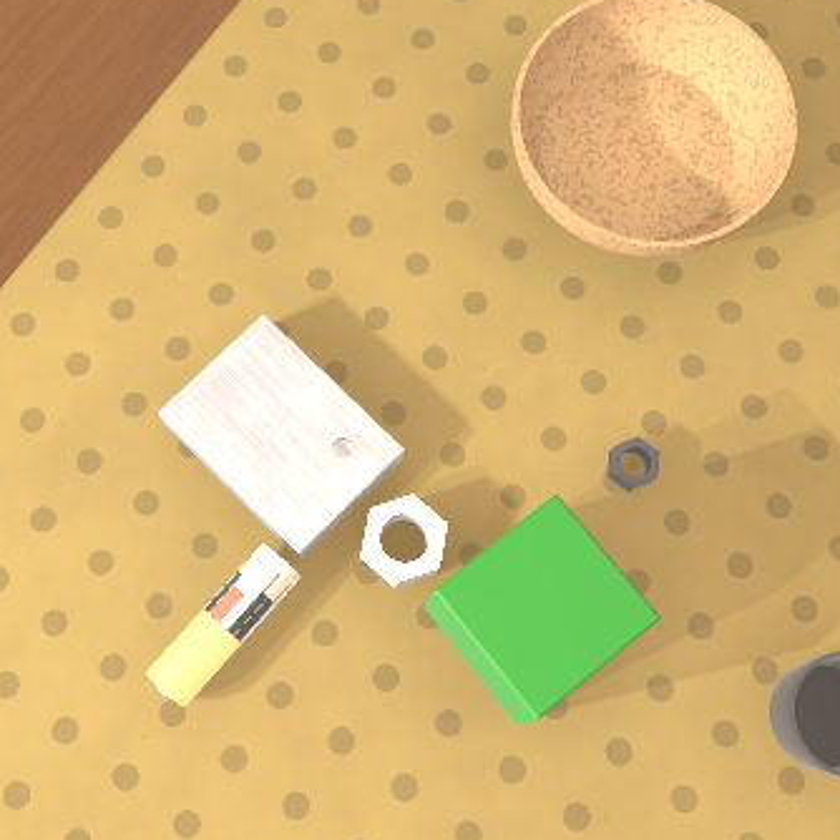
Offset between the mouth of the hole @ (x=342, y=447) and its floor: 0.3 centimetres
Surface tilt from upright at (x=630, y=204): 90 degrees
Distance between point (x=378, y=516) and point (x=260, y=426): 6.2 centimetres
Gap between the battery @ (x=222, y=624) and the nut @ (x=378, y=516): 2.6 centimetres
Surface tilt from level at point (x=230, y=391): 0 degrees
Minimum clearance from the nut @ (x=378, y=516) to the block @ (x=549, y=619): 0.8 centimetres
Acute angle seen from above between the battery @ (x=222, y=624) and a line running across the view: 49 degrees
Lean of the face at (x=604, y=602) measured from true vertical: 90 degrees
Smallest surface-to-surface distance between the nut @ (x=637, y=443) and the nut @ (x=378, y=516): 7.3 centimetres
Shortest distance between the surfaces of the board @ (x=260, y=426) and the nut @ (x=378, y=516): 0.7 centimetres
